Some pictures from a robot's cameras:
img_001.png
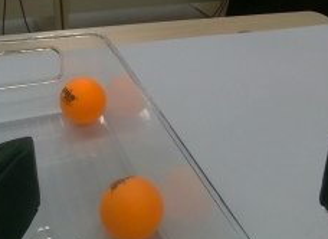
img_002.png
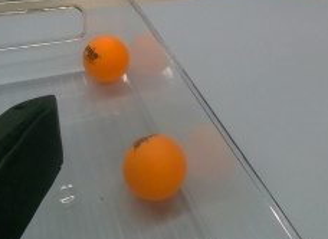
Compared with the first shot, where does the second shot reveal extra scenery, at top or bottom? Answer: bottom
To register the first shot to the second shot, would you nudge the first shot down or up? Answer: up
